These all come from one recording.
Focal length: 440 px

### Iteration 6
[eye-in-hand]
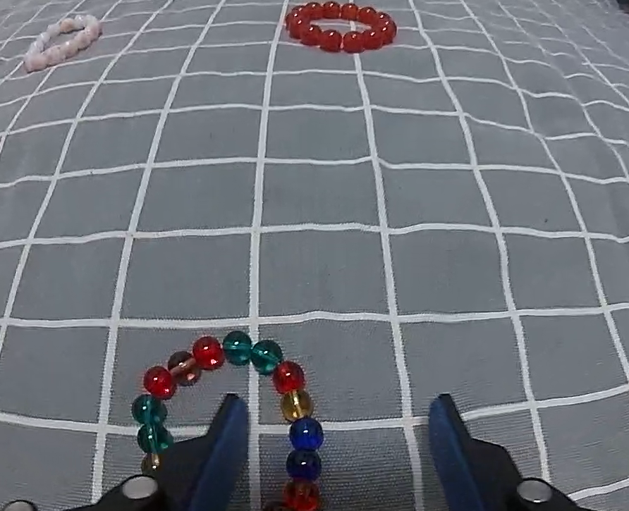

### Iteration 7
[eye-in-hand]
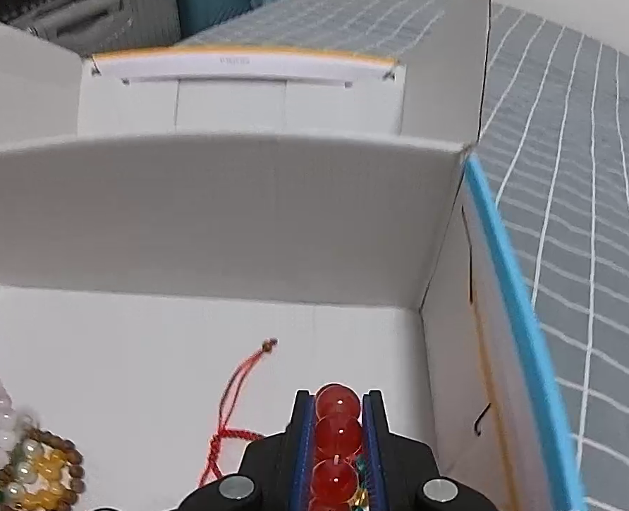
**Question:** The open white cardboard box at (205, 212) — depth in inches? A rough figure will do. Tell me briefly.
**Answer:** Maybe 9 inches.

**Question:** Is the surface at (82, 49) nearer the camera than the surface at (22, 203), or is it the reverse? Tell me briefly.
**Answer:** The surface at (22, 203) is closest.

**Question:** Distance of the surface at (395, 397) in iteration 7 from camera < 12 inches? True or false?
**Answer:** True.

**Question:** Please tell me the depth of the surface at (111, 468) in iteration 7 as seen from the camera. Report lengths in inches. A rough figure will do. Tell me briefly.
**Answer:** It's 8 inches away.

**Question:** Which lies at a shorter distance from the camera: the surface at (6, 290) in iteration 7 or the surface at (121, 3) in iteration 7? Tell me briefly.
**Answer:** The surface at (6, 290) in iteration 7 is closer.

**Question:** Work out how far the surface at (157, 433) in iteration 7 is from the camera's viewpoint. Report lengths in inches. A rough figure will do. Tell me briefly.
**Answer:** Around 8 inches.

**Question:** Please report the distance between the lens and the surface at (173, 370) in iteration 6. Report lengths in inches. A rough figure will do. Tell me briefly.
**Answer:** It's 5 inches away.

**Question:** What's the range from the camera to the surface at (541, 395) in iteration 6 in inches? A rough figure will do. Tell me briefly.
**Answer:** That's 5 inches.

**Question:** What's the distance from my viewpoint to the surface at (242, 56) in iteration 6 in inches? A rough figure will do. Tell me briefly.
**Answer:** Estimated at 9 inches.

